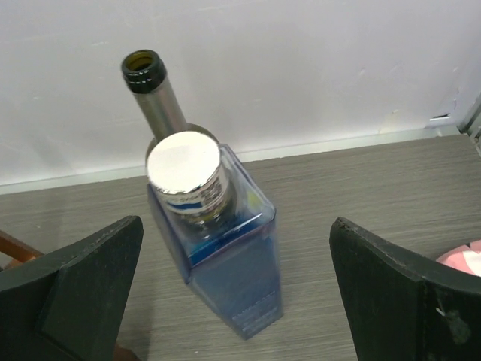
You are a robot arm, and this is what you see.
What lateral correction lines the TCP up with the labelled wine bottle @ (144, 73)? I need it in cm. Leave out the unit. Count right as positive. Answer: -5.7
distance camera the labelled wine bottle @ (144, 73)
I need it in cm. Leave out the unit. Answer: 20.7
